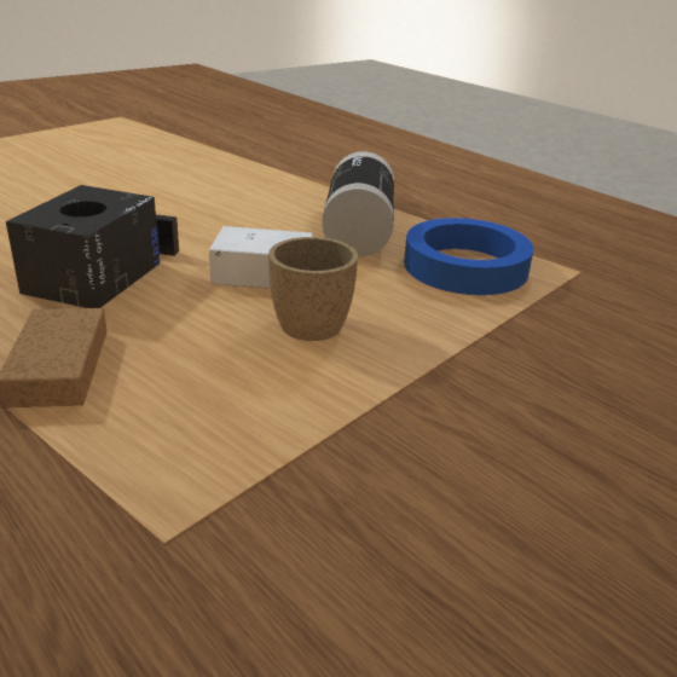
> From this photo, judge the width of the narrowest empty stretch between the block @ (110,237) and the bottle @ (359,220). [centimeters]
~13.4 cm
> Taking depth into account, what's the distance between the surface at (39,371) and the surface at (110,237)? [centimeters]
~13.9 cm
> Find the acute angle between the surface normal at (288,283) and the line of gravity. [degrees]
~88°
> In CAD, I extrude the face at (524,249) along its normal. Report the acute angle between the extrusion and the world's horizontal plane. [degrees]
~90°
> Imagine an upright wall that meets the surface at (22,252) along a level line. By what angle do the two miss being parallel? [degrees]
~0°
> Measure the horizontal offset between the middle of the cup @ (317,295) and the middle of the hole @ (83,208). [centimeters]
~18.2 cm
